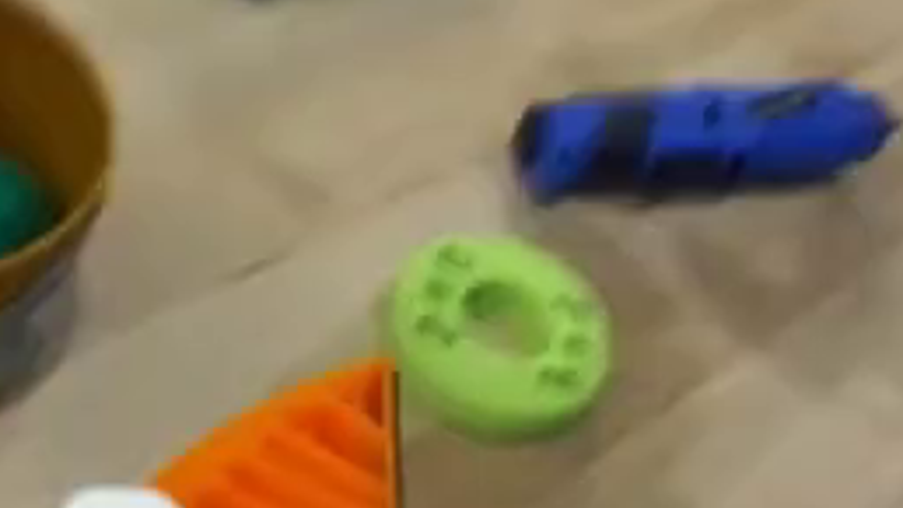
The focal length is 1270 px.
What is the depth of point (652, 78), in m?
0.65
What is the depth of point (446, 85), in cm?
59.3
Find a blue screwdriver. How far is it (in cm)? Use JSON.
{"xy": [694, 138], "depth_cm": 56.7}
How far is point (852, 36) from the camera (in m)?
0.73
